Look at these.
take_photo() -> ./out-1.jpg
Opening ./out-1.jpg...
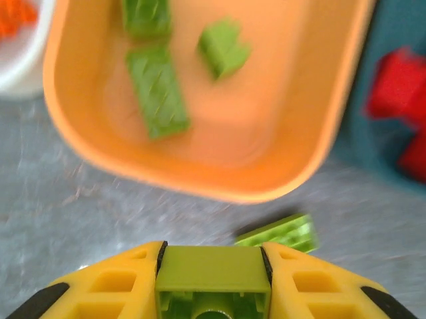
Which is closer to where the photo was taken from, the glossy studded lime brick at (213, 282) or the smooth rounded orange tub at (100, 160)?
Checking the glossy studded lime brick at (213, 282) against the smooth rounded orange tub at (100, 160), the one with less depth is the glossy studded lime brick.

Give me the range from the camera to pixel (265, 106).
In camera coordinates, pixel (265, 106) has a depth of 21.4 centimeters.

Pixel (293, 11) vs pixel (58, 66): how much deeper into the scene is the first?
Seen from the camera, pixel (293, 11) lies further off than pixel (58, 66) by about 7.7 centimeters.

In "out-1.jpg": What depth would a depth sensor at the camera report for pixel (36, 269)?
The z-distance from the camera to pixel (36, 269) is 20.0 centimeters.

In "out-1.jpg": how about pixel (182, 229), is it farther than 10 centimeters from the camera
Yes.

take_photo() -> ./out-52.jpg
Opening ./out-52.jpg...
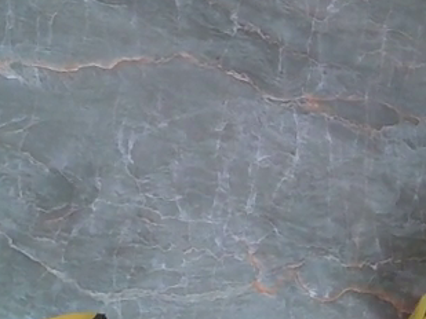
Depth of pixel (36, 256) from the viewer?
Relative to the camera, pixel (36, 256) sits at a depth of 25.4 centimeters.

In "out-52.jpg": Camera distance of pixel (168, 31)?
In camera coordinates, pixel (168, 31) has a depth of 27.4 centimeters.

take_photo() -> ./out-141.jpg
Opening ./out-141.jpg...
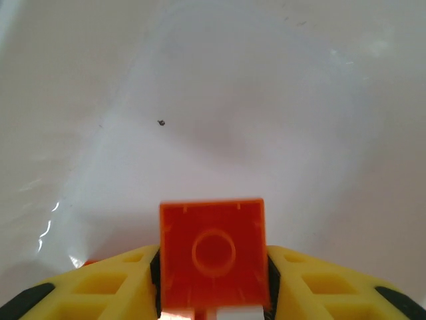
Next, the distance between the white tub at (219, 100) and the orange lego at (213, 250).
From the white tub at (219, 100) to the orange lego at (213, 250) it is 8.3 centimeters.

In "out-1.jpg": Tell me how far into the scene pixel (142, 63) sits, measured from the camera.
Looking through the camera, pixel (142, 63) is about 18.8 centimeters away.

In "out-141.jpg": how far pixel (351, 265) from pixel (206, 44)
The Euclidean distance from pixel (351, 265) to pixel (206, 44) measures 14.4 centimeters.

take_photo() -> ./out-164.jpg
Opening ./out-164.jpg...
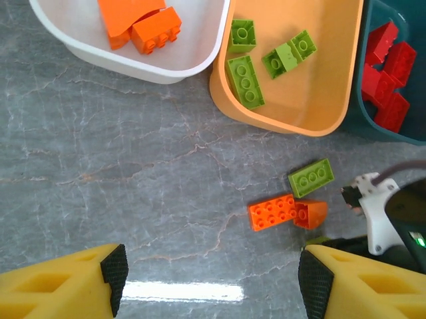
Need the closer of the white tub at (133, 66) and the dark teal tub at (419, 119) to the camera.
When the white tub at (133, 66) and the dark teal tub at (419, 119) are compared by distance to the camera, the closer is the white tub.

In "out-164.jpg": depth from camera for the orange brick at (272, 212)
The depth of the orange brick at (272, 212) is 32.7 centimeters.

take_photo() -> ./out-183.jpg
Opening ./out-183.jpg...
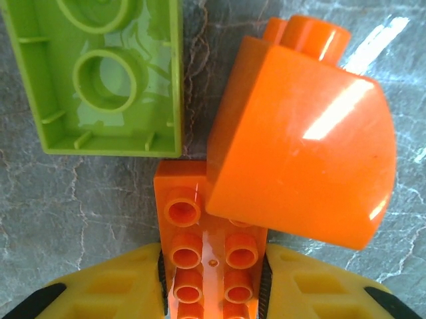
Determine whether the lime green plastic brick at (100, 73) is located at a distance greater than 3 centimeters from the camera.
Yes.

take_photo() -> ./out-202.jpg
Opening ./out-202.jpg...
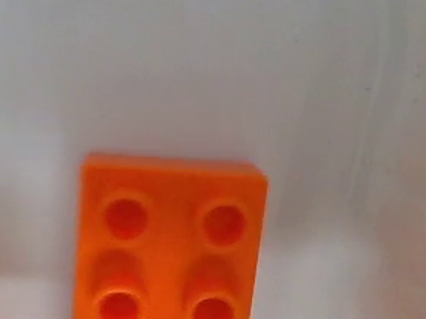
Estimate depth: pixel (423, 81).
Seen from the camera, pixel (423, 81) lies at a depth of 10.5 centimeters.

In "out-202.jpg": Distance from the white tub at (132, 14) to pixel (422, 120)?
Pixel (422, 120) and the white tub at (132, 14) sit about 5.3 centimeters from each other.

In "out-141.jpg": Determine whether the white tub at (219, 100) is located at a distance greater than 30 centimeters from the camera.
No.

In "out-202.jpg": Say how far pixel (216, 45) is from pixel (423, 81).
Taking depth into account, pixel (216, 45) and pixel (423, 81) are 3.6 centimeters apart.

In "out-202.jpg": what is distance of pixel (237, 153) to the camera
Measured from the camera, pixel (237, 153) is 10.5 centimeters away.

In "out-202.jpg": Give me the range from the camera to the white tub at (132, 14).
The depth of the white tub at (132, 14) is 9.7 centimeters.

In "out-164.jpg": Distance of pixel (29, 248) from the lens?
The estimated depth of pixel (29, 248) from the camera is 24.8 centimeters.

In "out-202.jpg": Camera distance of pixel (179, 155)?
The estimated depth of pixel (179, 155) from the camera is 10.3 centimeters.

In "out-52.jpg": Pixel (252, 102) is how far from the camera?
From where the picture was taken, pixel (252, 102) is about 28.4 centimeters away.

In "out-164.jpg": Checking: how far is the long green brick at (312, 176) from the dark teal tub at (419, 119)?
The long green brick at (312, 176) and the dark teal tub at (419, 119) sit about 19.2 centimeters from each other.

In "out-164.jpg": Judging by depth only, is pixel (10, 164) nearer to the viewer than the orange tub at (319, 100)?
Yes.

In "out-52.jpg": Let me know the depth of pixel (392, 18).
Seen from the camera, pixel (392, 18) lies at a depth of 30.8 centimeters.

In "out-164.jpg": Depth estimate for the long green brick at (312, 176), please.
The distance between the lens and the long green brick at (312, 176) is 35.2 centimeters.

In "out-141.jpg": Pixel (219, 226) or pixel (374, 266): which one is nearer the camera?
Measured from the camera, the closer of pixel (219, 226) and pixel (374, 266) is pixel (219, 226).

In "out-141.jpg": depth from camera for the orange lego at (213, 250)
Along the camera's viewing axis, the orange lego at (213, 250) is 7.7 centimeters out.

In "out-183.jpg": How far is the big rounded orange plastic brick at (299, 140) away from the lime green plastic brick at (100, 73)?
The segment joining the big rounded orange plastic brick at (299, 140) and the lime green plastic brick at (100, 73) has a length of 4.6 centimeters.

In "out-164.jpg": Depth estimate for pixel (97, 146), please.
The camera sees pixel (97, 146) at a depth of 27.2 centimeters.

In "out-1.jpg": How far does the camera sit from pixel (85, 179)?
As far as I can tell, pixel (85, 179) is 20.1 centimeters from the camera.

